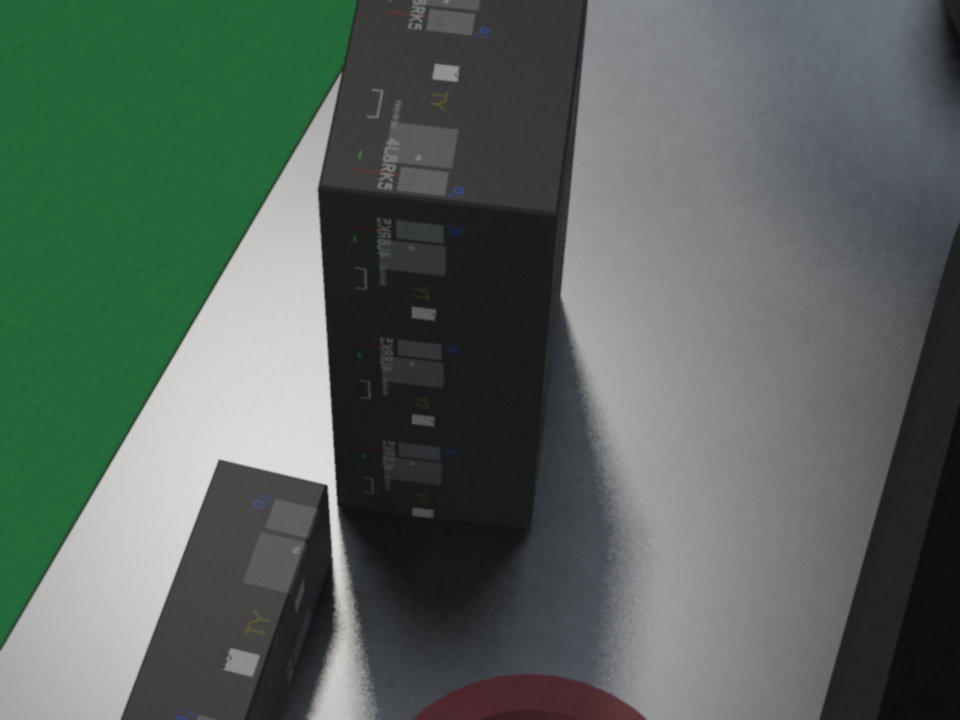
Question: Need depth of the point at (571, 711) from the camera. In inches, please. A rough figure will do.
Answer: 26 inches

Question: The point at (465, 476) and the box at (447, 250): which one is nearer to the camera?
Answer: the box at (447, 250)

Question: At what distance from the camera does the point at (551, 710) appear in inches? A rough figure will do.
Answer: 26 inches

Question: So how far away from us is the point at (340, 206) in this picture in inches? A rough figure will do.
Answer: 24 inches

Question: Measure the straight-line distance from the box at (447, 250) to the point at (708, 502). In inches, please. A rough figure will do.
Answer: 7 inches

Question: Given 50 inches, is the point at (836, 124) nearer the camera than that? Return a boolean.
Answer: true

